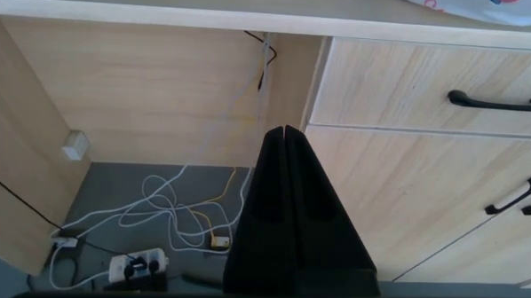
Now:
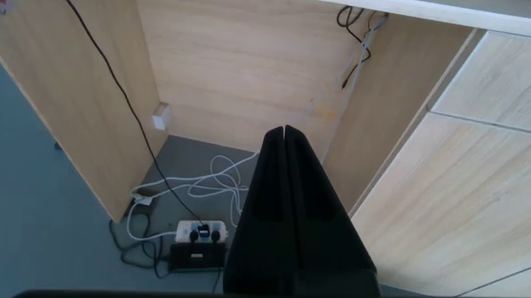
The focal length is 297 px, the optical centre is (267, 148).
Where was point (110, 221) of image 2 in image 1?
[28, 276]
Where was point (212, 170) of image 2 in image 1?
[144, 193]
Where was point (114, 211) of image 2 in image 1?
[28, 265]
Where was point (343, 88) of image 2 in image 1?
[259, 89]
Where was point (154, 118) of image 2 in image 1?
[65, 149]
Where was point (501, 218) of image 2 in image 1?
[414, 208]
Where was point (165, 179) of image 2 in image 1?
[89, 214]
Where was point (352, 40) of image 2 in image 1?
[254, 40]
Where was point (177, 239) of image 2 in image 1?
[110, 279]
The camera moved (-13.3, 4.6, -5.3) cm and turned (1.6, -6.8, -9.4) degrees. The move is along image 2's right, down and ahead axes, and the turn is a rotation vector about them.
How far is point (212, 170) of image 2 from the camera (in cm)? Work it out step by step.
In image 1: (144, 193)
Lens distortion: small
Corrected for the turn = (144, 193) rotated by (-1.6, 6.8, 9.4) degrees = (177, 182)
Shift in x = 177 - 212 = -35 px
Pixels from centre = 177 - 267 = -90 px
Depth = (focal length * move right - pixels from centre * move ahead) / shift = (297 * (-13.3) - (-90) * (-5.3)) / (-35) = (-3950.1 - 477) / (-35) = -4427.1 / (-35) = 126.5 cm
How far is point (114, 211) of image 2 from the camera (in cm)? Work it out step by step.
In image 1: (28, 265)
Lens distortion: small
Corrected for the turn = (28, 265) rotated by (-1.6, 6.8, 9.4) degrees = (65, 229)
Shift in x = 65 - 114 = -49 px
Pixels from centre = 65 - 267 = -202 px
Depth = (focal length * move right - pixels from centre * move ahead) / shift = (297 * (-13.3) - (-202) * (-5.3)) / (-49) = (-3950.1 - 1070.6) / (-49) = -5020.7 / (-49) = 102.5 cm
